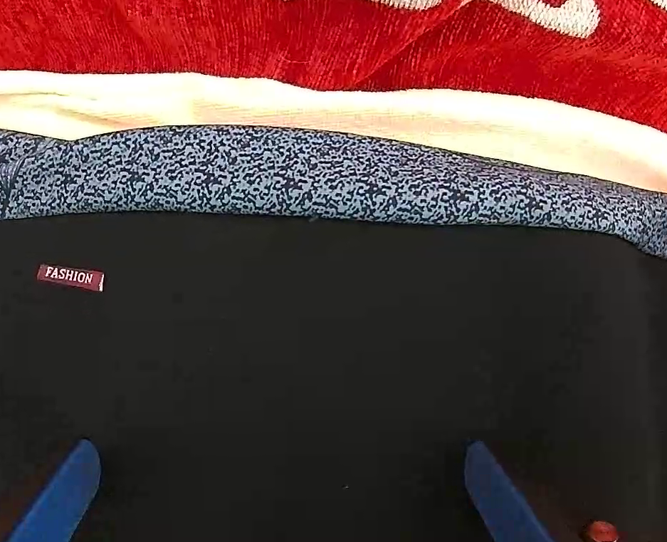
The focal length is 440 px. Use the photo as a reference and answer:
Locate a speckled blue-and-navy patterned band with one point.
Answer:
(261, 174)

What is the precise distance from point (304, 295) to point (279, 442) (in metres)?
0.047

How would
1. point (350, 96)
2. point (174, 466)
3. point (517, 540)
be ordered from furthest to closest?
point (350, 96) → point (174, 466) → point (517, 540)

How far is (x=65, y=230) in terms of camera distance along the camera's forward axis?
0.439ft

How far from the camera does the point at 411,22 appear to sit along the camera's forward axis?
0.503ft

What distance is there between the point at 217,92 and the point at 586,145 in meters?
0.153

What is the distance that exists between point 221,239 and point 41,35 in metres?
0.145

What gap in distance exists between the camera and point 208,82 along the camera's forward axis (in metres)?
0.158

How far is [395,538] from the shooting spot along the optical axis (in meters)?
0.114

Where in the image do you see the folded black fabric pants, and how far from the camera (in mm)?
(275, 381), 133 mm

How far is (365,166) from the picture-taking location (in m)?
0.148

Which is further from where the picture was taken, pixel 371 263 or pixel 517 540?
pixel 371 263

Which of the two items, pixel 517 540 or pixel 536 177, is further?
pixel 536 177

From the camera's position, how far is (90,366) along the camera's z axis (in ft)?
0.414

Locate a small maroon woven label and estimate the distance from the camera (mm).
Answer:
(70, 278), 128 mm

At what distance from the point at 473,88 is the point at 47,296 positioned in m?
0.186

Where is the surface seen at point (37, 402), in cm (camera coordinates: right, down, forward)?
(-9.9, 4.3, 11.8)

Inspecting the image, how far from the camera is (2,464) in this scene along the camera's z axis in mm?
105

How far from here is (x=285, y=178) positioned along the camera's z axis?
0.473 feet

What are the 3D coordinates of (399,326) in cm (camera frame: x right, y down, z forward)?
(2.2, 1.8, 14.2)
